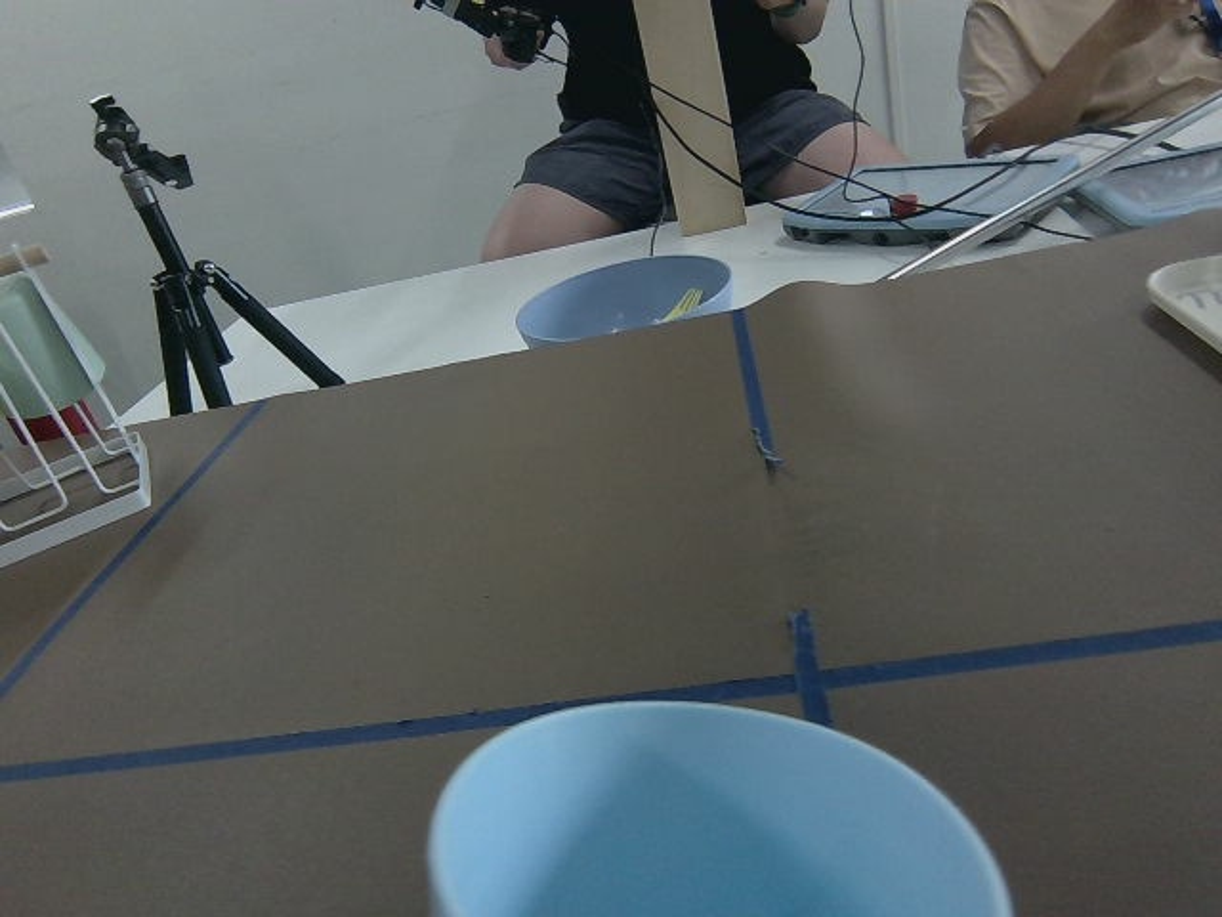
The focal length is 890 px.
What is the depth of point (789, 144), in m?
1.387
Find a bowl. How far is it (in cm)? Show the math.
Position in the image: (631, 295)
Edge pixels: (519, 317), (730, 274)
Apparent size = √((730 − 519)² + (317 − 274)²) = 215 px
Real size ≈ 19.6 cm
Distance = focal length × real size / apparent size = 890 × 19.6 / 215 = 81.1 cm
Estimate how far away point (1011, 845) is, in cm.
27.0
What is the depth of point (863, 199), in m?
1.083
